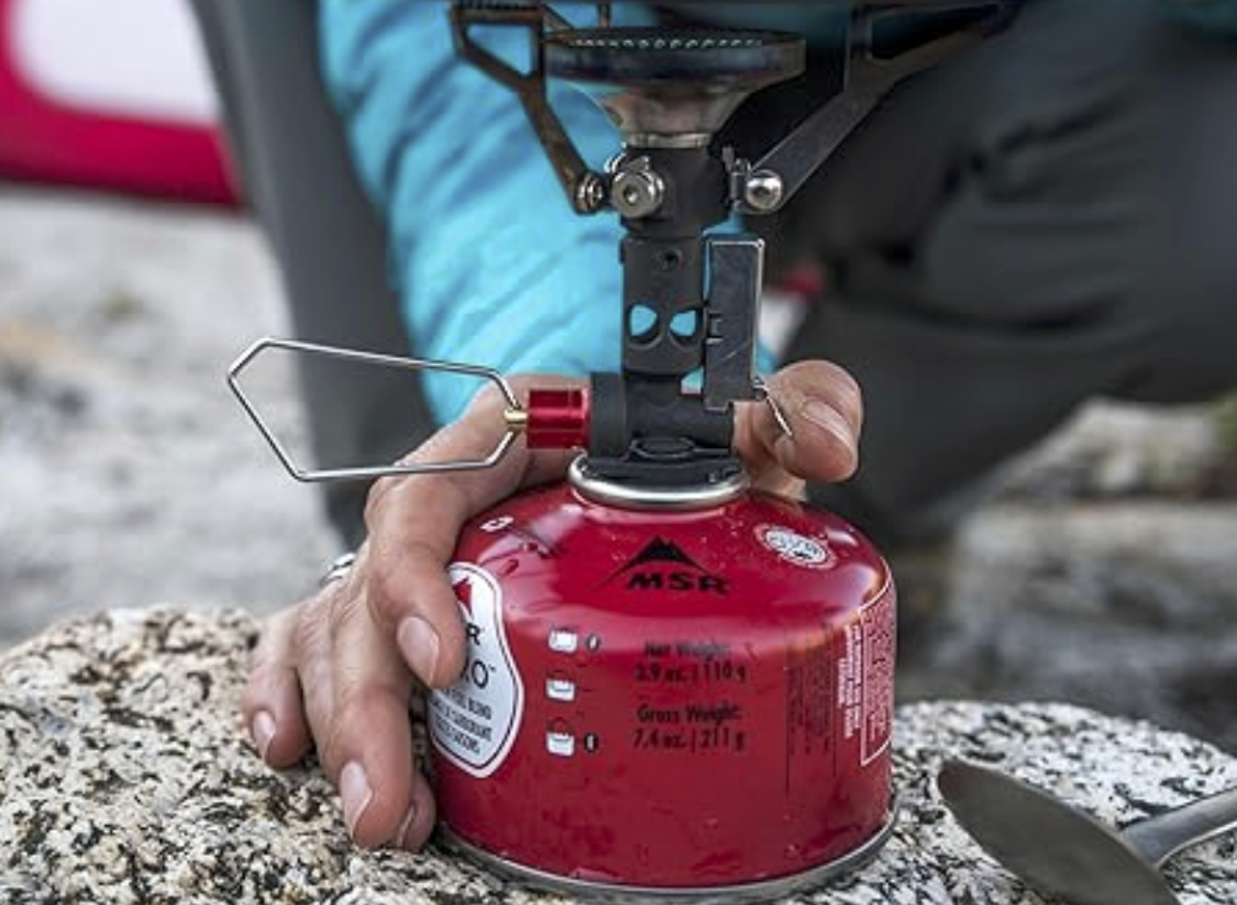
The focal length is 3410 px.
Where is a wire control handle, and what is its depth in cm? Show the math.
Location: (518, 418)
Endpoints: (236, 397), (588, 424)
Size in the image = sqrt((588 - 236)^2 + (424 - 397)^2) = 353 px
True size: about 7.0 cm
Depth = focal length * true size / size in the image = 3410 * 7.0 / 353 = 67.6 cm
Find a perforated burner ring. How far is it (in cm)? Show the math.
Location: (670, 74)
Endpoints: (550, 74), (801, 72)
Size in the image = sqrt((801 - 550)^2 + (74 - 72)^2) = 251 px
True size: about 4.8 cm
Depth = focal length * true size / size in the image = 3410 * 4.8 / 251 = 65.2 cm
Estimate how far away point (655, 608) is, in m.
0.65
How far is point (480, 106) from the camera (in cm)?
92.2
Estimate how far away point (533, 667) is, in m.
0.66
